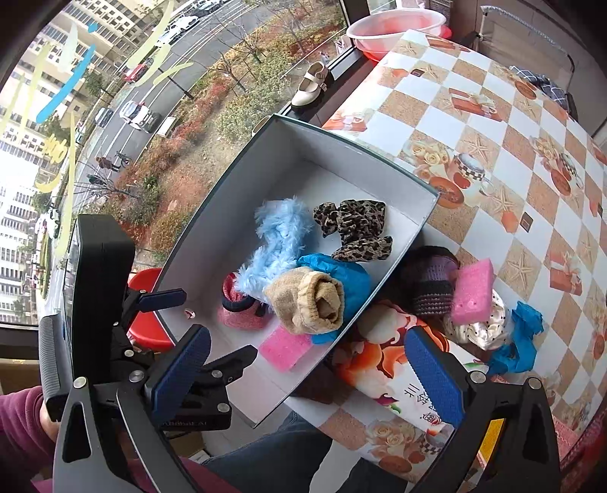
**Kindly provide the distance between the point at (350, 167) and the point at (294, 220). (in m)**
0.091

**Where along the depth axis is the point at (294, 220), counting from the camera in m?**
0.270

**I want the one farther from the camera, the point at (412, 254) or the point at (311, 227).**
point at (311, 227)

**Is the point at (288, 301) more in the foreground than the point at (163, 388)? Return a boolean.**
false

